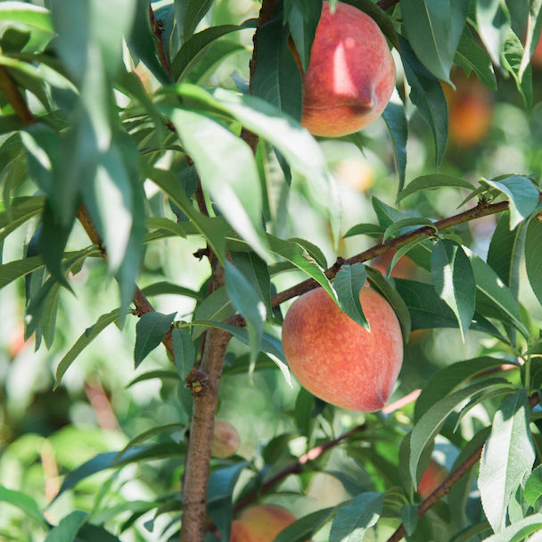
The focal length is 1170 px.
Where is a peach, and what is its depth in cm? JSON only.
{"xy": [345, 73], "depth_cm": 69.4}
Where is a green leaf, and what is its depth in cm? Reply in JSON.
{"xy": [225, 172], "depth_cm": 51.1}
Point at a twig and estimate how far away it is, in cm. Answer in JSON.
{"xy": [435, 498], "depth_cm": 75.7}
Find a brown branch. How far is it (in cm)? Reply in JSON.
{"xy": [444, 225], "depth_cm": 68.8}
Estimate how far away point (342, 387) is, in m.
0.737
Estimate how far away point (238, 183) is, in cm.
51.1
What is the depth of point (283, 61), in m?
0.655
